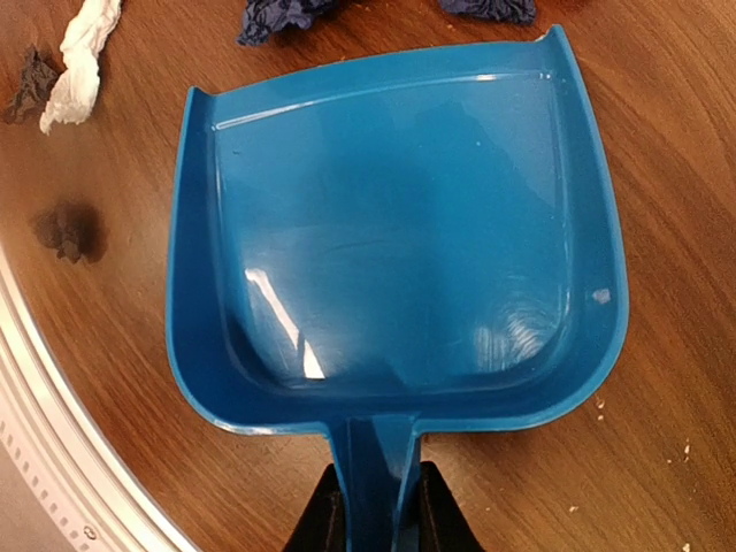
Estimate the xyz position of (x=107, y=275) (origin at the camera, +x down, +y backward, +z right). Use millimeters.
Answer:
(1, -139, -113)

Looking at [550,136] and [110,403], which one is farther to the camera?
[110,403]

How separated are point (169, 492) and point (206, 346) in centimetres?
10.0

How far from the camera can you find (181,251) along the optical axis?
10.6 centimetres

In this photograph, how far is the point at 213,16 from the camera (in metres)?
0.12

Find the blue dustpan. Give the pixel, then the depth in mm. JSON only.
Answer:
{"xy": [391, 253], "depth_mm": 111}

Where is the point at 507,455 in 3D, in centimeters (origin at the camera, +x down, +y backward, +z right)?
(6.1, -11.6, 4.5)

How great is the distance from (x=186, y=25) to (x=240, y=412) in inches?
5.79

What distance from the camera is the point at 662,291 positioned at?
103mm

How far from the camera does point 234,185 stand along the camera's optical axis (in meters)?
0.12

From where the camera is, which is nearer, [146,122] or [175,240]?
[175,240]

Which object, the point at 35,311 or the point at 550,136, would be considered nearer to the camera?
the point at 550,136

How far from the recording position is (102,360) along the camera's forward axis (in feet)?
0.47

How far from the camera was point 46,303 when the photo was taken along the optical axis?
0.493 feet

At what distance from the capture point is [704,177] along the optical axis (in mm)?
96

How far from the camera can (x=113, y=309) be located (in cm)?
14.0

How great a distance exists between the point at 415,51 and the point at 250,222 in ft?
0.25

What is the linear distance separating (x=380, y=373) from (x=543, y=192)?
0.229 feet
